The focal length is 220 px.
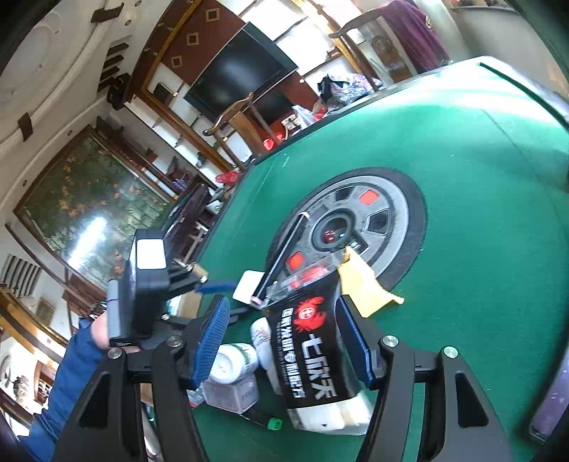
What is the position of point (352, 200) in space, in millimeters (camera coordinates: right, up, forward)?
(92, 52, 273)

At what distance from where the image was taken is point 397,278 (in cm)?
17.2

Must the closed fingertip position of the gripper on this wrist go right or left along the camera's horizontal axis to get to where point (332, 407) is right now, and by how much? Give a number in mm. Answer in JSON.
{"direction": "right", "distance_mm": 31}

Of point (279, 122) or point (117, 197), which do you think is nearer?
point (279, 122)

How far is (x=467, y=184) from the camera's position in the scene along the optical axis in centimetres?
16.0

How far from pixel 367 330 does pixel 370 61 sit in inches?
83.71

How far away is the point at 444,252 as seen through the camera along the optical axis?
0.494ft

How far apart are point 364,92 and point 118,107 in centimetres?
322.4

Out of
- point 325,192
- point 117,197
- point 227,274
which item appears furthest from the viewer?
point 117,197

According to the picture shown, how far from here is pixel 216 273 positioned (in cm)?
42.6

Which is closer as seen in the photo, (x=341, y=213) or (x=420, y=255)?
(x=420, y=255)

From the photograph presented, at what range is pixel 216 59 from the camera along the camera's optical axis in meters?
1.54

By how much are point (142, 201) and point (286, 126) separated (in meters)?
2.37

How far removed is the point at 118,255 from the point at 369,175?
126.37 inches

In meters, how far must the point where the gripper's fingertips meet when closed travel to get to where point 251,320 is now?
0.16

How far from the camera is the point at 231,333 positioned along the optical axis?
0.921ft

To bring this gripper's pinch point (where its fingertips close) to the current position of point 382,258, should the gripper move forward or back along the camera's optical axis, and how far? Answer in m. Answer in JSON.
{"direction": "forward", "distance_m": 0.065}

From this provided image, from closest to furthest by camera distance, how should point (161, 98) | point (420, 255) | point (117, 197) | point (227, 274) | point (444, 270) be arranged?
point (444, 270) → point (420, 255) → point (227, 274) → point (161, 98) → point (117, 197)

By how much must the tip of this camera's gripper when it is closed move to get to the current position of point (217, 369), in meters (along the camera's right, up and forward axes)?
(-0.056, -0.073, 0.027)

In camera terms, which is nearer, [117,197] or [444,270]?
[444,270]

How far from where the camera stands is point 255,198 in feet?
1.74

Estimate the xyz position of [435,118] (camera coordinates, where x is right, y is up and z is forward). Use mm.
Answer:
(244, 194, 244)

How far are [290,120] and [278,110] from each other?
6.96 inches

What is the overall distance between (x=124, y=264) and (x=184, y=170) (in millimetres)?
1781

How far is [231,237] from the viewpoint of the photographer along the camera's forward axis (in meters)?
0.48

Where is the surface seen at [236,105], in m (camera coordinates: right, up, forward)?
(-0.244, 0.720, 0.988)

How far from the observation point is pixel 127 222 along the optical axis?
8.508 ft
